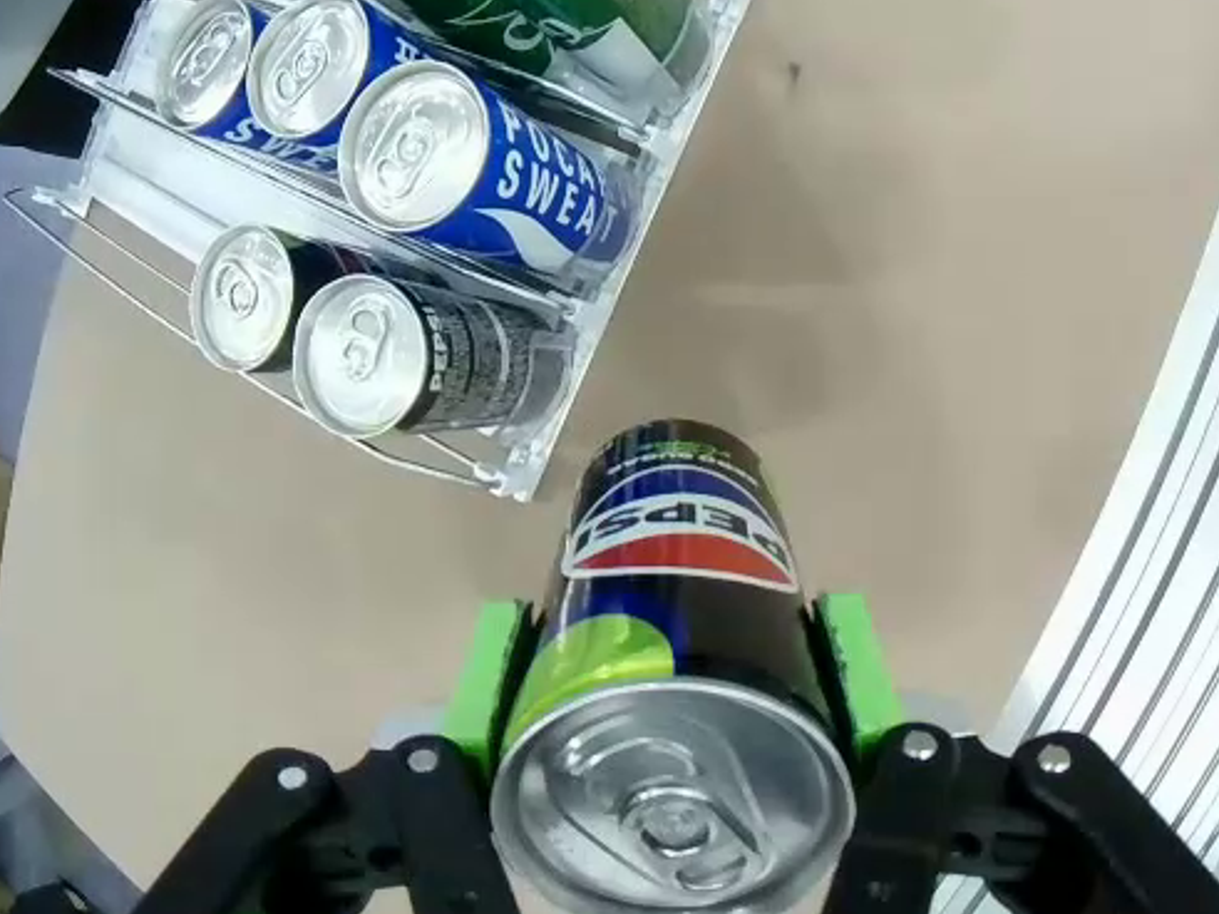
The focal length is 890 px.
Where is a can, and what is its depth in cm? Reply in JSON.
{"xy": [669, 788], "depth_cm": 10.7}
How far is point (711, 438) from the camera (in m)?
0.185
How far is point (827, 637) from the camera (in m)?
0.134
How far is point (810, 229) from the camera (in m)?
0.361
